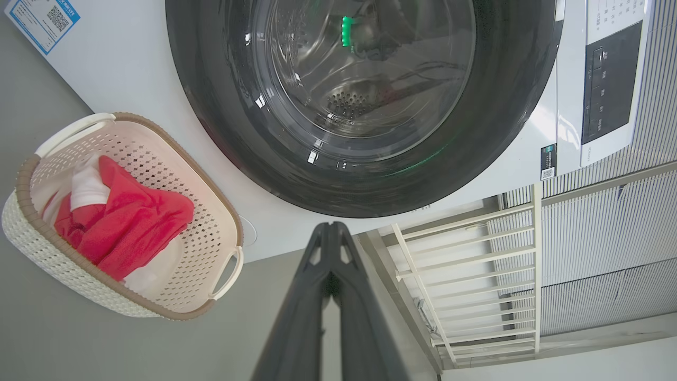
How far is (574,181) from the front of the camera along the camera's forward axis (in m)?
1.408

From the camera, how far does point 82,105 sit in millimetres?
430

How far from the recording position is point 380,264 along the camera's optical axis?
1838 millimetres

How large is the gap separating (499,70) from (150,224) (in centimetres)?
50.8

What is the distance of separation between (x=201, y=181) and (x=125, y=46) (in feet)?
0.771

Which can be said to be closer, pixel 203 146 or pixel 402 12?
pixel 402 12

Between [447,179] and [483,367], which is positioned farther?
[483,367]

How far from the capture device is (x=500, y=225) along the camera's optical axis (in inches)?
65.33

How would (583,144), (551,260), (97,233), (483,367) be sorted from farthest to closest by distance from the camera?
(483,367)
(551,260)
(583,144)
(97,233)

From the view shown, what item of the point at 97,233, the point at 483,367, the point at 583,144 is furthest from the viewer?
the point at 483,367

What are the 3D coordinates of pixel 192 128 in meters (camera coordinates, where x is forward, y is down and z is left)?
(0.430, -0.129, 0.253)

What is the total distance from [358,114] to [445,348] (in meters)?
2.868

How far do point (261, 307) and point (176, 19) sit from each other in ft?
2.187

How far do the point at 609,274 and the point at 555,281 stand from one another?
0.352 m

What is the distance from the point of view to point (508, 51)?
0.989 ft

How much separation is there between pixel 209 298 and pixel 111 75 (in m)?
0.391

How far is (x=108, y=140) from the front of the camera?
378 millimetres

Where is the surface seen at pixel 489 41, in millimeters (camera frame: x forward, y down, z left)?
(309, -204, -186)

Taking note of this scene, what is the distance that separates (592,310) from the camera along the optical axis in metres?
2.035

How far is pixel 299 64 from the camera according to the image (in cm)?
39.3

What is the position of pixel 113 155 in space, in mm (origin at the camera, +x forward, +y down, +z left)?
(414, -82, 382)

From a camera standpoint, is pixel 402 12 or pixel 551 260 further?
pixel 551 260

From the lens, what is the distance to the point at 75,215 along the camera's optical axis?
12.72 inches
